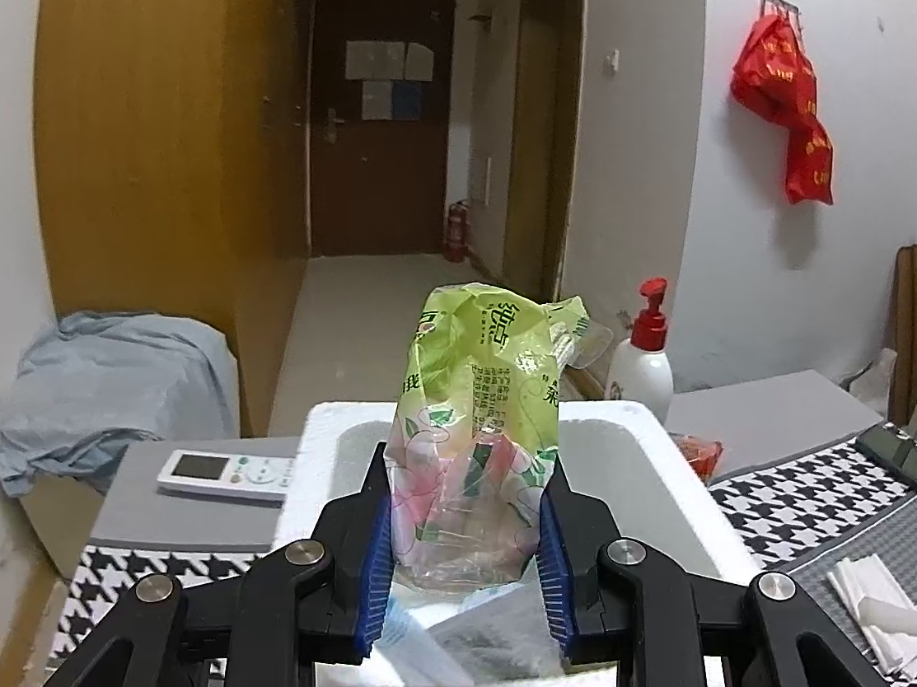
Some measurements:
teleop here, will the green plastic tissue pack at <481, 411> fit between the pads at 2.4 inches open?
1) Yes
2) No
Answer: 1
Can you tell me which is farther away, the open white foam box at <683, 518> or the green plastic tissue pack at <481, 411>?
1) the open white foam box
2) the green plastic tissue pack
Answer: 1
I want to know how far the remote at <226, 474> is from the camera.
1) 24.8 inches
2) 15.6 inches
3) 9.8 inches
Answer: 2
